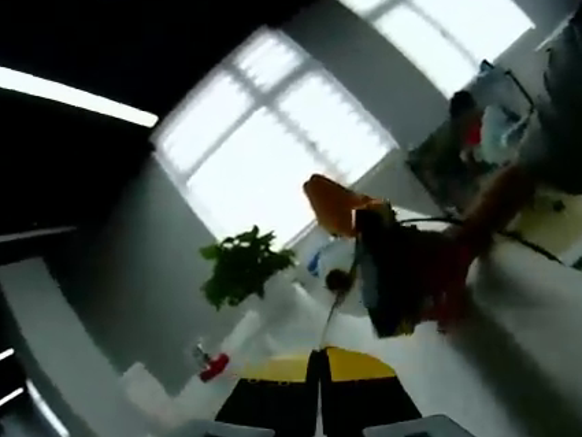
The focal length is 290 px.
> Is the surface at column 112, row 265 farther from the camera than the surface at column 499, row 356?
Yes.
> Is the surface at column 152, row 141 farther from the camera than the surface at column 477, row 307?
Yes.
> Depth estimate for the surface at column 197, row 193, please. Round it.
8 feet.
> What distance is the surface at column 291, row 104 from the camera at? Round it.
8 feet.
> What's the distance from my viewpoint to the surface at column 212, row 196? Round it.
8 feet.
